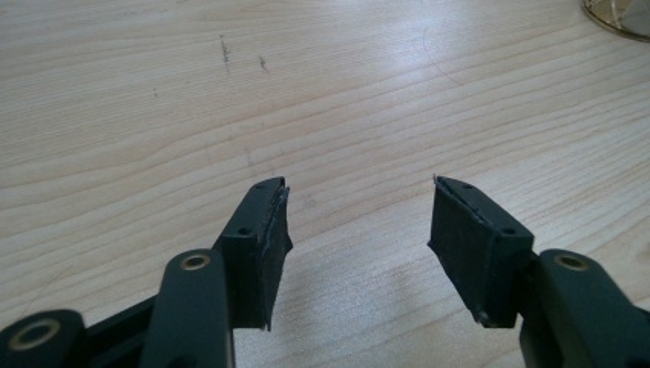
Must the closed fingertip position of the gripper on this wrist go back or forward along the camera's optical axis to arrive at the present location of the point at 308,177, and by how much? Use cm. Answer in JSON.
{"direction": "forward", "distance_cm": 4.1}

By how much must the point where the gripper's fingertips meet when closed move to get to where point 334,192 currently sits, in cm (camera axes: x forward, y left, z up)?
(3.6, 0.5, 0.4)

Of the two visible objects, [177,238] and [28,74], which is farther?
[28,74]

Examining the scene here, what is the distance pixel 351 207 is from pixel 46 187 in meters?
0.144

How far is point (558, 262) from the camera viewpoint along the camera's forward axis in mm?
65

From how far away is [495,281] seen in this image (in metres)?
0.073

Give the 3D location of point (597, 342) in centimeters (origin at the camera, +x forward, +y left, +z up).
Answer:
(4.9, -4.0, -2.3)

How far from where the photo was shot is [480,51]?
200 millimetres

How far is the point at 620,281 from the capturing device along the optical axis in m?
0.124

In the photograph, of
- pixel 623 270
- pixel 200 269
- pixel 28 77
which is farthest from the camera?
pixel 28 77

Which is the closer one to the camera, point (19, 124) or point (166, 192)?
point (166, 192)

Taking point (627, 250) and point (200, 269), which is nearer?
point (200, 269)

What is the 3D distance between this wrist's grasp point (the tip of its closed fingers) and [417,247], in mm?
39

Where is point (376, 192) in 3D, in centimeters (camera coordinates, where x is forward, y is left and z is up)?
(14.9, -2.3, -0.4)

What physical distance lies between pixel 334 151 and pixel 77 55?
0.182m

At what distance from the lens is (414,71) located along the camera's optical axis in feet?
0.629

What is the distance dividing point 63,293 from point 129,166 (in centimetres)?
6.1

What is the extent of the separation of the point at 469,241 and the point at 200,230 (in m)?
0.108

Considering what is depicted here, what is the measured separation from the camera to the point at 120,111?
0.182m

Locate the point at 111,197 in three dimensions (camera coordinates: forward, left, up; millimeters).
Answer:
(152, 99, -6)

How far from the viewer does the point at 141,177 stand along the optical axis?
0.157m

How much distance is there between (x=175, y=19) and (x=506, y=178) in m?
0.231

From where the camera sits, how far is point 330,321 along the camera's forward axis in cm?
12.0

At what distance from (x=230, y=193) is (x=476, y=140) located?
4.73 inches

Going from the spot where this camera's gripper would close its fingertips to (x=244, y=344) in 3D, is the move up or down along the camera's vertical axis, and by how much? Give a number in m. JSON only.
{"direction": "down", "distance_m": 0.049}

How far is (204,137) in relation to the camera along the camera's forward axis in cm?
17.0

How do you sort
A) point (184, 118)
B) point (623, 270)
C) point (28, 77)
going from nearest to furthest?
point (623, 270), point (184, 118), point (28, 77)
